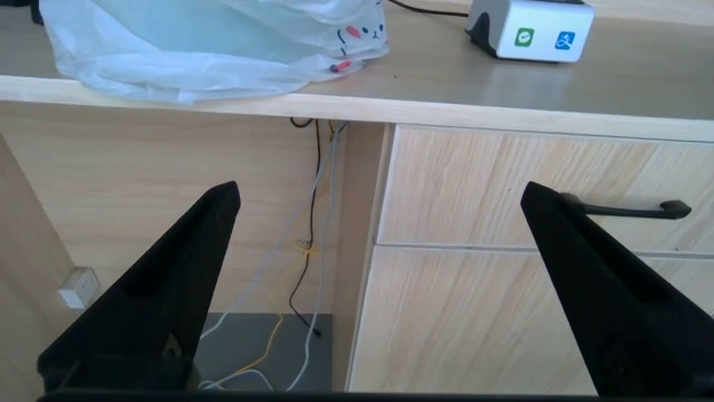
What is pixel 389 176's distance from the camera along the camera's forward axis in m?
0.316

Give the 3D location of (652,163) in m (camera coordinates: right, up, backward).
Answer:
(0.266, 0.045, -0.318)

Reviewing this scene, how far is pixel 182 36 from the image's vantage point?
23.5cm

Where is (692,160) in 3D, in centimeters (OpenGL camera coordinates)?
(30.2, 4.8, -31.8)

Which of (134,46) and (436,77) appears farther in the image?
(436,77)

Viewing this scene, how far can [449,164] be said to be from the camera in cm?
31.1

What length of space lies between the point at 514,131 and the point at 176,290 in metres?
0.283

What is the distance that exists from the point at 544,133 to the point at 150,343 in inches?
12.23

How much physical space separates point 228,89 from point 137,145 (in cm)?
68.8

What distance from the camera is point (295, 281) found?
42.46 inches

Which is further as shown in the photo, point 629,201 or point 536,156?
point 629,201

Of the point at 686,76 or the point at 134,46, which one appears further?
the point at 686,76

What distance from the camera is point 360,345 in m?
0.486

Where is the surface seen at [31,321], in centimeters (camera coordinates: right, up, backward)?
(-79.5, -26.3, -89.1)

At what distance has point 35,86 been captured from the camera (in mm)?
256

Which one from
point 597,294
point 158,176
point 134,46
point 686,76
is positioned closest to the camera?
point 597,294

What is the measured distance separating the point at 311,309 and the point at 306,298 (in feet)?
0.189

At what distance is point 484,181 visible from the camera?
1.066 feet

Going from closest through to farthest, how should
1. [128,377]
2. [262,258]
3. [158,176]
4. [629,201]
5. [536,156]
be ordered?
[128,377] < [536,156] < [629,201] < [158,176] < [262,258]

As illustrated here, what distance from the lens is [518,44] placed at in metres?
0.374

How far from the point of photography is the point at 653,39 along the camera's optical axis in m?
0.554

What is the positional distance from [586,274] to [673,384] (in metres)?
0.031

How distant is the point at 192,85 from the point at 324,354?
996 millimetres
